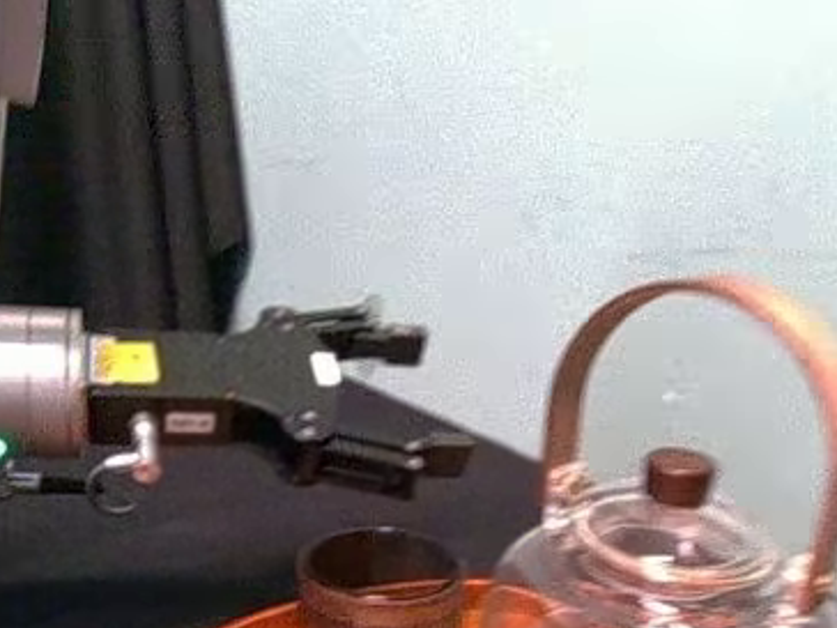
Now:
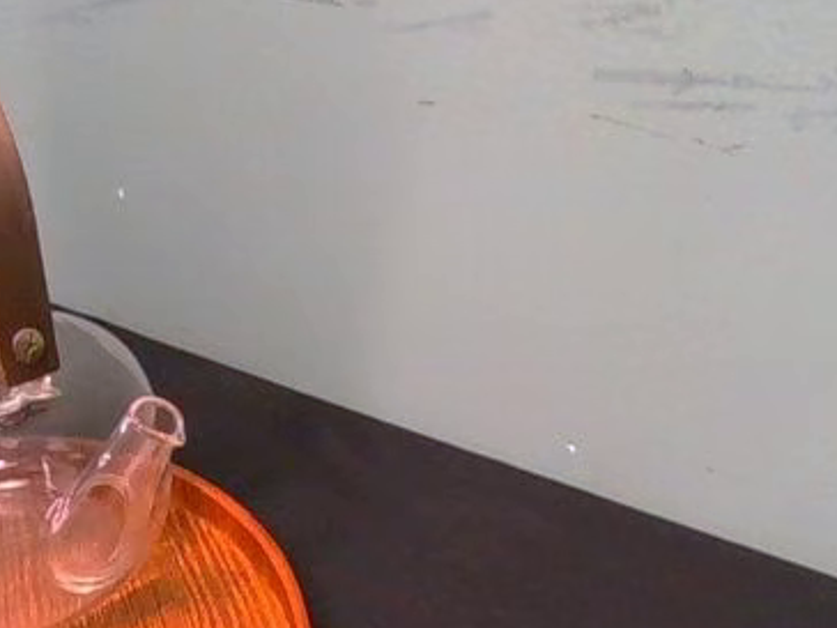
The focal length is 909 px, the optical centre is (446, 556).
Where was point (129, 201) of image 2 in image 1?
[679, 407]
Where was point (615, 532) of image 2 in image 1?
out of view
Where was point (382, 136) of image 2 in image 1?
out of view
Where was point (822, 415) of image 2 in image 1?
out of view
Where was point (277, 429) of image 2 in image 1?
out of view
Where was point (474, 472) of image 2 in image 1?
out of view
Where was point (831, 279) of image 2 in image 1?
out of view
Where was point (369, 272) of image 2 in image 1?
out of view
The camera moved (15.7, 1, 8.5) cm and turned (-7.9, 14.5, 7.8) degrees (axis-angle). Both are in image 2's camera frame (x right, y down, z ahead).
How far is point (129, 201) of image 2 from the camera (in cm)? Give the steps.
In image 1: (679, 407)
Lens distortion: small
Without the rotation = (679, 407) rotated by (7.9, -14.5, -7.8) degrees = (417, 265)
Parallax in x = 417 - 129 = 288 px
Pixels from centre = 417 - 446 = -29 px
Depth = (focal length * move right - pixels from centre * move ahead) / parallax = (909 * 15.7 - (-29) * 8.5) / 288 = (14271.3 - (-246.5)) / 288 = 14517.8 / 288 = 50.4 cm
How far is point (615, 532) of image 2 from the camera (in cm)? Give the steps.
In image 1: out of view, so can't triangulate
Depth by eye ~ 36.5 cm
